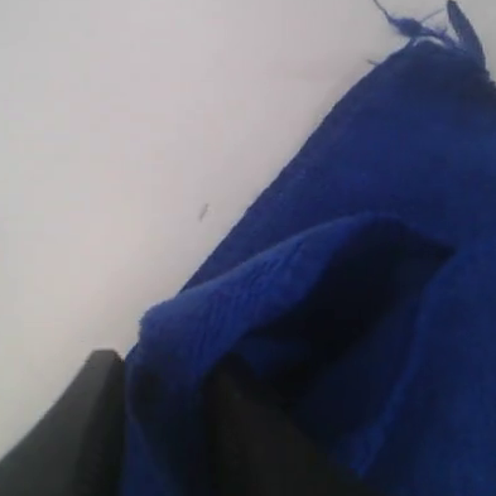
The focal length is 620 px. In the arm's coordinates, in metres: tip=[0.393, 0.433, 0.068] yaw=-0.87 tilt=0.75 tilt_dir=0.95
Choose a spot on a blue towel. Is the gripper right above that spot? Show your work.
Blue towel: at (415, 184)
Going straight down, the gripper lands at: (161, 401)
Error right in the image ≈ 0.061 m
Error up in the image ≈ 0.061 m
Image right, in the arm's axes = (cos(yaw), sin(yaw)) = (cos(-0.87), sin(-0.87)) = (0.645, -0.764)
Image up, in the arm's axes = (-sin(yaw), cos(yaw)) = (0.764, 0.645)
Move = error right * image right + error up * image up = 0.061 * (0.645, -0.764) + 0.061 * (0.764, 0.645) = (0.086, -0.007) m
Goal = tip + move = (0.393, 0.433) + (0.086, -0.007) = (0.479, 0.426) m
Distance to move = sqrt(0.086^2 + (-0.007)^2) = 0.086 m
Lined up (within 0.02 m)? 0.086 >= 0.02, so no
